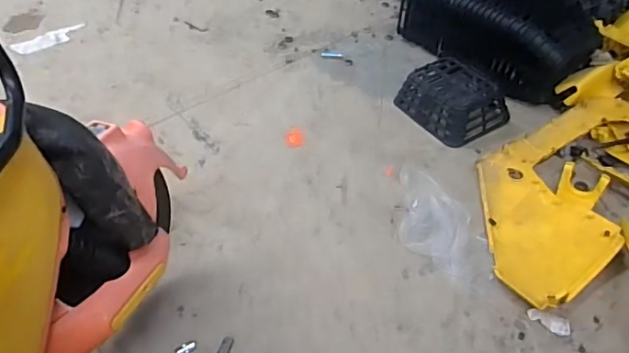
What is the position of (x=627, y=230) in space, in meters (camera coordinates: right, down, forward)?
(0.724, 0.125, 1.164)

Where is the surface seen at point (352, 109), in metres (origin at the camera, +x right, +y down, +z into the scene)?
(0.123, -0.217, 1.664)

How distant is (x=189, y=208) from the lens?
1378 mm

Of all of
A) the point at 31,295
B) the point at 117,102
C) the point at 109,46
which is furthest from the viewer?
the point at 109,46

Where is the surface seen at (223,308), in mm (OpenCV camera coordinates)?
(-200, 291, 1142)

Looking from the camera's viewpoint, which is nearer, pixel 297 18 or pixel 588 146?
pixel 588 146

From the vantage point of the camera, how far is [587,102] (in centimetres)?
158.5

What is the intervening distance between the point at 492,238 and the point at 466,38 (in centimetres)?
80.8

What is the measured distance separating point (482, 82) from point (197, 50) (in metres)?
1.07

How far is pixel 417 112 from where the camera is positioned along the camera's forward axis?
5.343 feet

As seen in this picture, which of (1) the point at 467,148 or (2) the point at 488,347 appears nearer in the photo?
(2) the point at 488,347

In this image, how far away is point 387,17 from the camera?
2168mm

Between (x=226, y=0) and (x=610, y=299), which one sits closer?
(x=610, y=299)

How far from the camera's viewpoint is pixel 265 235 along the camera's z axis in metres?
1.29

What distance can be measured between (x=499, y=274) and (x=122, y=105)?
1.28 m

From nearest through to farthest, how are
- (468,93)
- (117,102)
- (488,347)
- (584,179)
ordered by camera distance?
(488,347) → (584,179) → (468,93) → (117,102)

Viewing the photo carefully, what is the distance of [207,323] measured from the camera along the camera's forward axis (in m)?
1.12

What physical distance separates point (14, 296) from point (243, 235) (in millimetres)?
670

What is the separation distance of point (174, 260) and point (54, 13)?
1540 mm

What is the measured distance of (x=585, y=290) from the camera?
3.792 ft

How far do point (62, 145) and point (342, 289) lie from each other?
68.7cm

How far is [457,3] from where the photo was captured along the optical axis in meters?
1.74

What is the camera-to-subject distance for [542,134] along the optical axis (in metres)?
1.52
